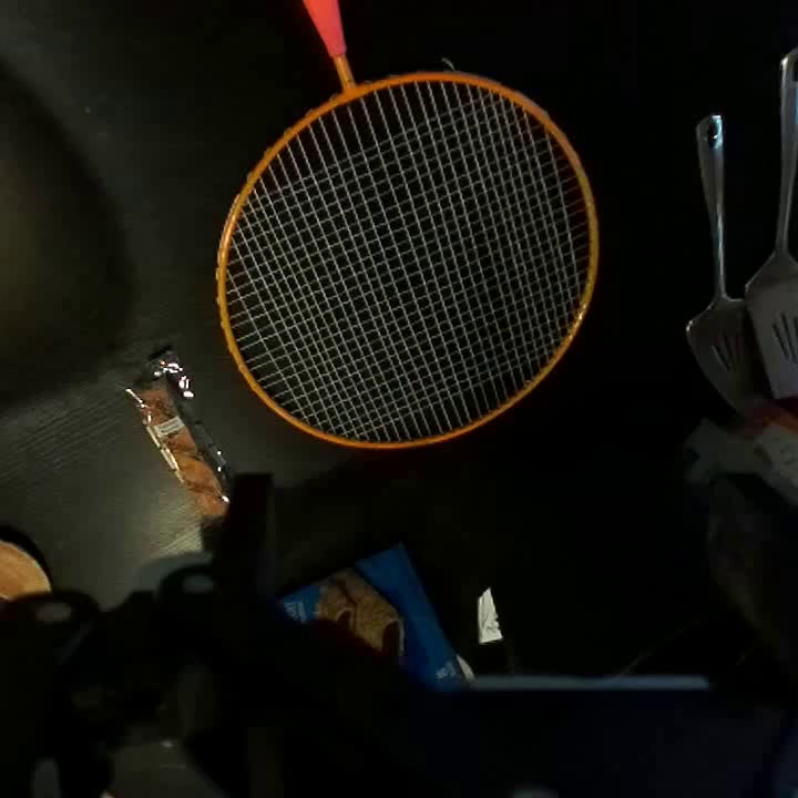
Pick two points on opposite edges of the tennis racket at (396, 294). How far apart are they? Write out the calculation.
Real span ~ 29.7 cm
Edge pixels: (343, 447), (473, 75)
Span in pixels = sqrt((473 - 343)**2 + (447 - 75)**2) = 394 px
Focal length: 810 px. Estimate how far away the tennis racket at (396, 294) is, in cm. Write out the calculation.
Distance = focal length * real span / span in pixels = 810 * 29.7 / 394 = 61.1 cm
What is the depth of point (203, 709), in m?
0.117
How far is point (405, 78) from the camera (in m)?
0.538
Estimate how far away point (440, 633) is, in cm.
67.9
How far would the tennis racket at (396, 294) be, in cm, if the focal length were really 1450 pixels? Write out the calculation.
Distance = focal length * real span / span in pixels = 1450 * 29.7 / 394 = 109.3 cm
